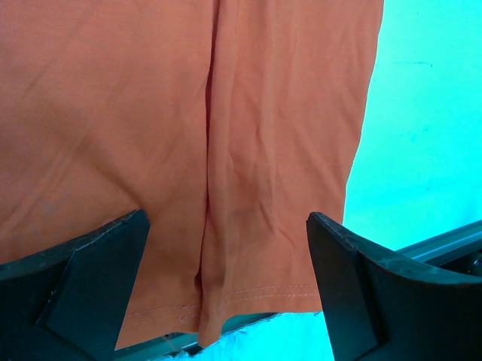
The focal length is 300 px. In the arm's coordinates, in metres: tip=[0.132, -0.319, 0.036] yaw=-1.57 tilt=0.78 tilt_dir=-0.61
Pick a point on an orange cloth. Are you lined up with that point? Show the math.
Orange cloth: pixel (208, 114)
Going straight down, the gripper lands at: (217, 211)
Error right in the image ≈ -0.001 m
Error up in the image ≈ 0.050 m
Image right, in the arm's axes = (cos(yaw), sin(yaw)) = (cos(-1.57), sin(-1.57)) = (0.001, -1.000)
Image up, in the arm's axes = (-sin(yaw), cos(yaw)) = (1.000, 0.001)
Move = error right * image right + error up * image up = -0.001 * (0.001, -1.000) + 0.050 * (1.000, 0.001) = (0.050, 0.001) m
Goal = tip + move = (0.132, -0.319) + (0.050, 0.001) = (0.182, -0.318) m
Distance to move = sqrt(0.050^2 + 0.001^2) = 0.050 m
Lined up (within 0.02 m)? 0.050 >= 0.02, so no
